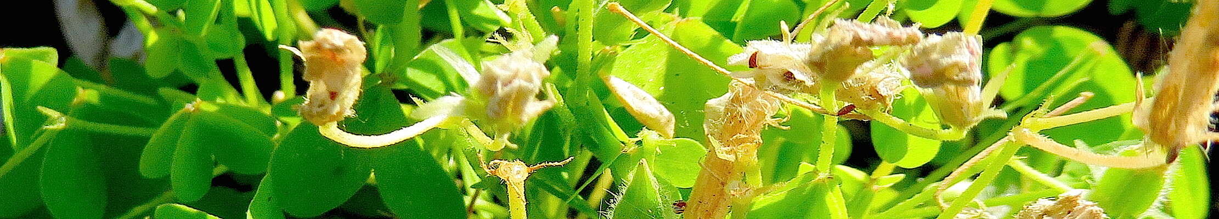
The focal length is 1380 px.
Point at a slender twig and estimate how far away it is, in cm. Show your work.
Pixel: (383, 138)
Edge pixels: (323, 135), (451, 117)
Size in the image = sqrt((451 - 323)^2 + (135 - 117)^2) = 129 px
Real size: about 1.2 cm
Distance = focal length * real size / size in the image = 1380 * 1.2 / 129 = 12.8 cm
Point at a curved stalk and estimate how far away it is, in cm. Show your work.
Pixel: (1086, 155)
Edge pixels: (1012, 135), (1166, 163)
Size in the image = sqrt((1166 - 1012)^2 + (163 - 135)^2) = 157 px
Real size: about 1.5 cm
Distance = focal length * real size / size in the image = 1380 * 1.5 / 157 = 13.2 cm
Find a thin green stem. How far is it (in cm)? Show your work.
Pixel: (1078, 117)
Edge pixels: (1023, 126), (1134, 107)
Size in the image = sqrt((1134 - 1023)^2 + (126 - 107)^2) = 113 px
Real size: about 1.1 cm
Distance = focal length * real size / size in the image = 1380 * 1.1 / 113 = 13.4 cm
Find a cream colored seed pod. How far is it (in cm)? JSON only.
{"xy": [332, 75], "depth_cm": 12.6}
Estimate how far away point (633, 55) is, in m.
0.164
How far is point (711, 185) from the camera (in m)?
0.148
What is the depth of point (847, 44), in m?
0.122
